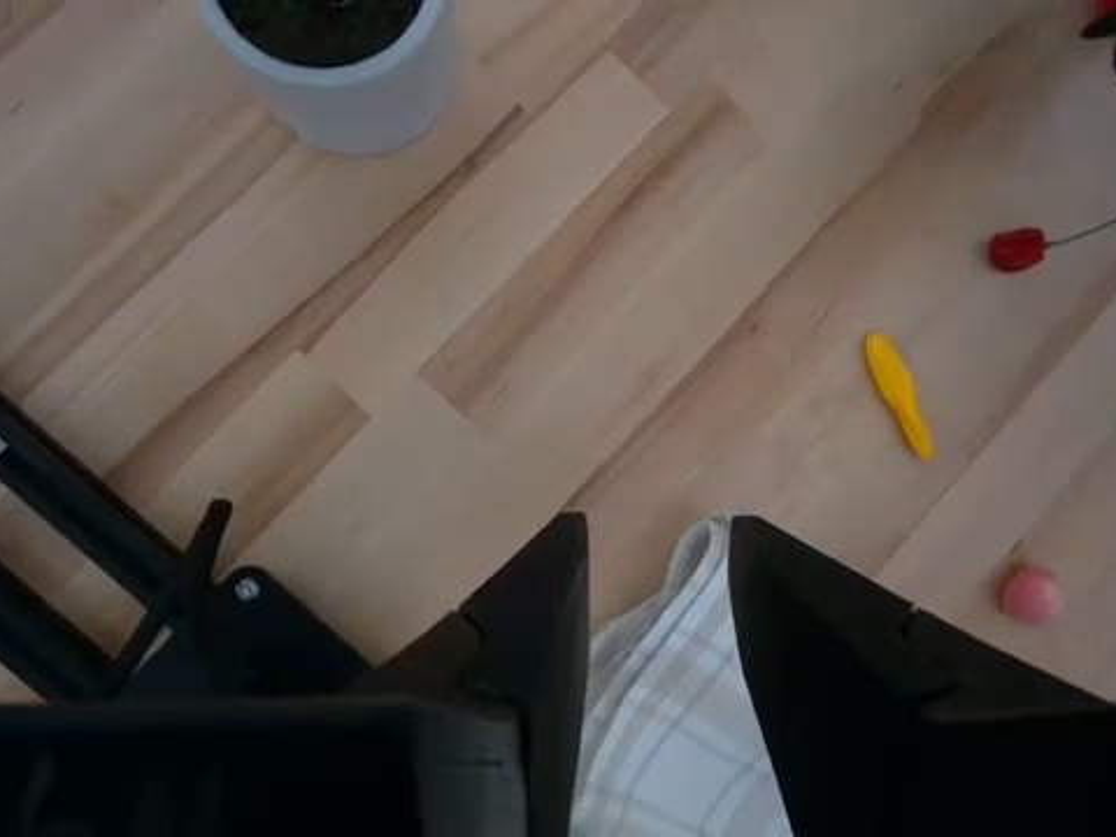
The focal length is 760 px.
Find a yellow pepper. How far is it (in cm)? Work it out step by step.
Position in the image: (889, 368)
Opposite edges: (872, 336), (932, 457)
Span in the image = sqrt((932 - 872)**2 + (457 - 336)**2) = 135 px
Real span ~ 6.8 cm
Depth = focal length * real span / span in the image = 760 * 6.8 / 135 = 38.3 cm
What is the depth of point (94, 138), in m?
0.34
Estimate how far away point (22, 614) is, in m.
0.32
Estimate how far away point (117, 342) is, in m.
0.34
